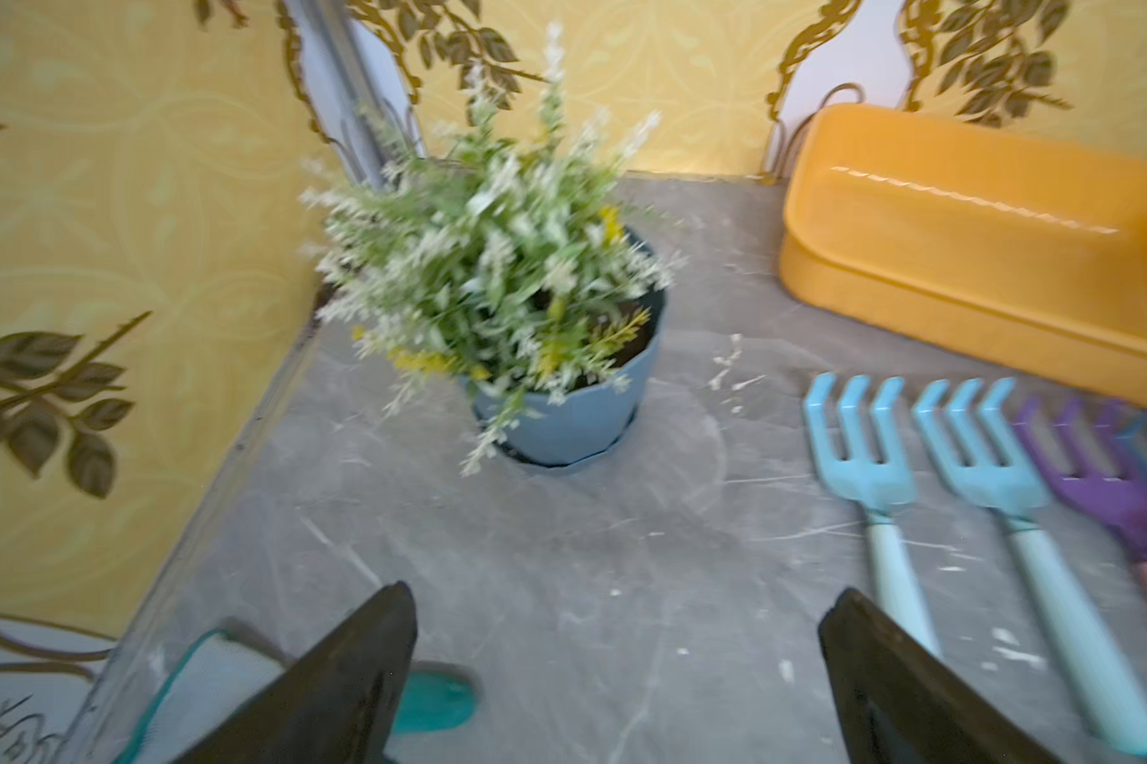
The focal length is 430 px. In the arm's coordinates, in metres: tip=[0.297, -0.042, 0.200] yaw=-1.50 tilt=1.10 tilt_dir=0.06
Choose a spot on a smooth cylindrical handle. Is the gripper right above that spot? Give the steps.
Smooth cylindrical handle: at (1117, 706)
Going straight down, the gripper lands at: (607, 666)
Error right in the image ≈ 0.265 m
Error up in the image ≈ -0.020 m
Image right, in the arm's axes = (cos(yaw), sin(yaw)) = (cos(-1.50), sin(-1.50)) = (0.071, -0.997)
Image up, in the arm's axes = (-sin(yaw), cos(yaw)) = (0.997, 0.071)
Move = error right × image right + error up × image up = 0.265 × (0.071, -0.997) + (-0.020) × (0.997, 0.071) = (-0.001, -0.266) m
New position = tip + move = (0.297, -0.042) + (-0.001, -0.266) = (0.296, -0.308) m
Distance to move = √((-0.001)² + (-0.266)²) = 0.266 m
Lined up (within 0.02 m)? 0.266 ≥ 0.02, so no
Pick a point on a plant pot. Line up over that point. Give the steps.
Plant pot: at (579, 429)
Going straight down, the gripper lands at: (607, 666)
Error right in the image ≈ -0.016 m
Error up in the image ≈ 0.101 m
Image right, in the arm's axes = (cos(yaw), sin(yaw)) = (cos(-1.50), sin(-1.50)) = (0.071, -0.997)
Image up, in the arm's axes = (-sin(yaw), cos(yaw)) = (0.997, 0.071)
Move = error right × image right + error up × image up = -0.016 × (0.071, -0.997) + 0.101 × (0.997, 0.071) = (0.100, 0.023) m
New position = tip + move = (0.297, -0.042) + (0.100, 0.023) = (0.397, -0.019) m
Distance to move = √(0.100² + 0.023²) = 0.103 m
Lined up to begin with (within 0.02 m)? 0.103 ≥ 0.02, so no
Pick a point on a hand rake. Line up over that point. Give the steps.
Hand rake: at (998, 485)
Going straight down, the gripper lands at: (607, 666)
Error right in the image ≈ 0.275 m
Error up in the image ≈ 0.097 m
Image right, in the arm's axes = (cos(yaw), sin(yaw)) = (cos(-1.50), sin(-1.50)) = (0.071, -0.997)
Image up, in the arm's axes = (-sin(yaw), cos(yaw)) = (0.997, 0.071)
Move = error right × image right + error up × image up = 0.275 × (0.071, -0.997) + 0.097 × (0.997, 0.071) = (0.116, -0.267) m
New position = tip + move = (0.297, -0.042) + (0.116, -0.267) = (0.413, -0.309) m
Distance to move = √(0.116² + (-0.267)²) = 0.291 m
Lined up to begin with (within 0.02 m)? 0.291 ≥ 0.02, so no
